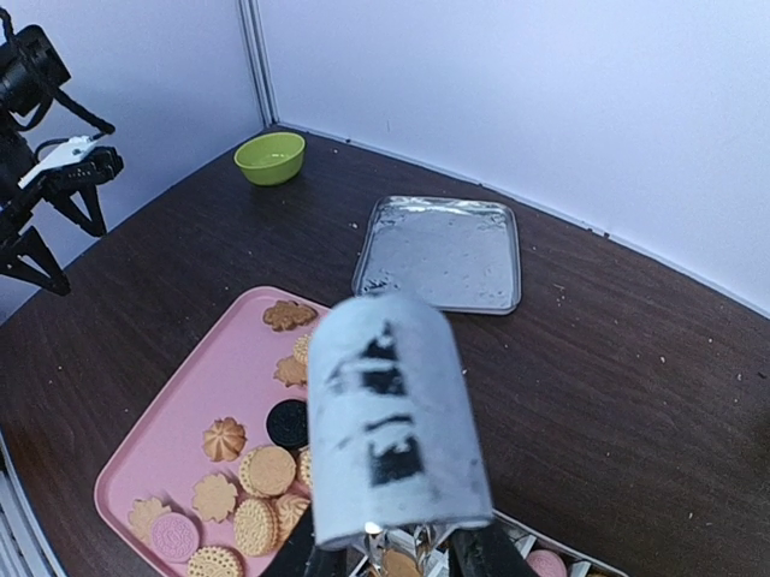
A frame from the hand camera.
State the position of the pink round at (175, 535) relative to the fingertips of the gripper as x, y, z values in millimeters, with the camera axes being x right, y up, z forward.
-179, -151, 167
